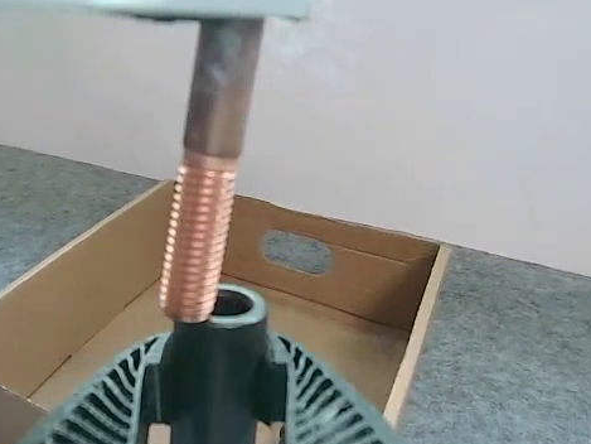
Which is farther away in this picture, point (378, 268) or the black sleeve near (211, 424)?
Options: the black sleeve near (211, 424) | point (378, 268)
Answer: point (378, 268)
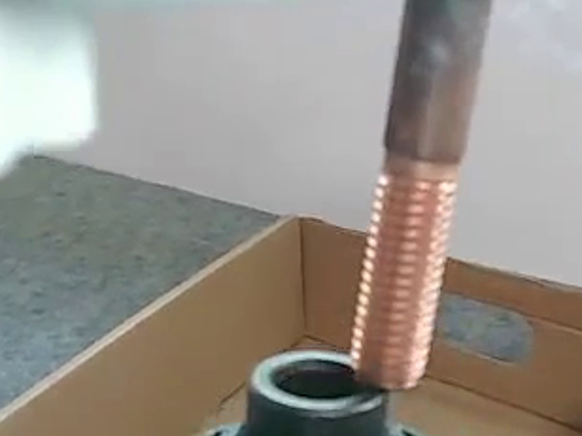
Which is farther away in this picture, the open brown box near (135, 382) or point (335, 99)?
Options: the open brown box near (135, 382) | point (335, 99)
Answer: point (335, 99)
